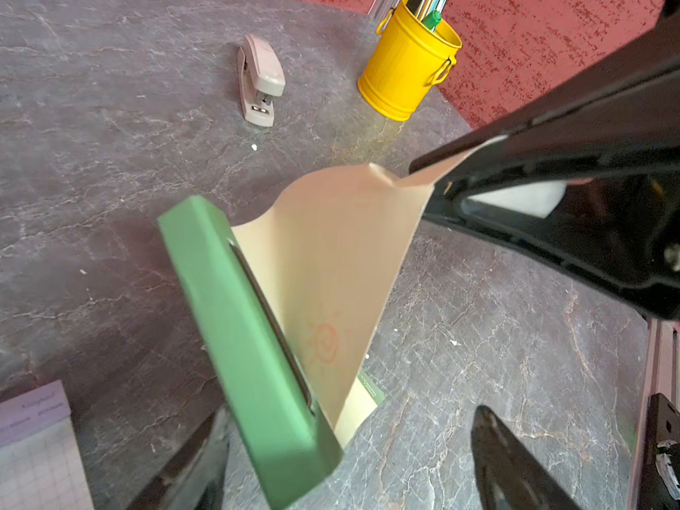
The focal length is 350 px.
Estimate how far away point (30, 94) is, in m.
0.245
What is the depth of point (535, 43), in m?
0.593
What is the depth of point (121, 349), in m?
0.187
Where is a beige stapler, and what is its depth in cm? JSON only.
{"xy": [259, 69], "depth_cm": 32.0}
